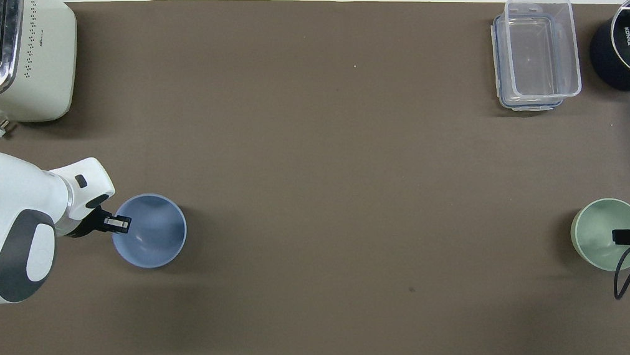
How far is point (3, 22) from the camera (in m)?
0.725
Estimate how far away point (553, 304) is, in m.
0.835
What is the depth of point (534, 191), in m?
0.852
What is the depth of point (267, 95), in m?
0.880
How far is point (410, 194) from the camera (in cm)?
85.3
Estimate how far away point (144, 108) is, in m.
0.875
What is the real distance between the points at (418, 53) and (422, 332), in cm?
55.9
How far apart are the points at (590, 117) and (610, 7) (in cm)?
24.1
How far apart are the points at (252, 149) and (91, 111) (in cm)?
34.2
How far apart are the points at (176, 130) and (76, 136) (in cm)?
20.5
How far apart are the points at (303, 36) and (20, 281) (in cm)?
65.2
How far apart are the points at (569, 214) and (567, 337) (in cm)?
23.7
